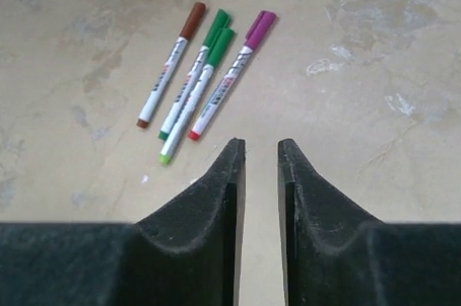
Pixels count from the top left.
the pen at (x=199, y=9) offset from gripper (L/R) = 67 millimeters left
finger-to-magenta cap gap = 281 millimeters
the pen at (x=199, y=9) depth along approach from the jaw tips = 278 millimeters
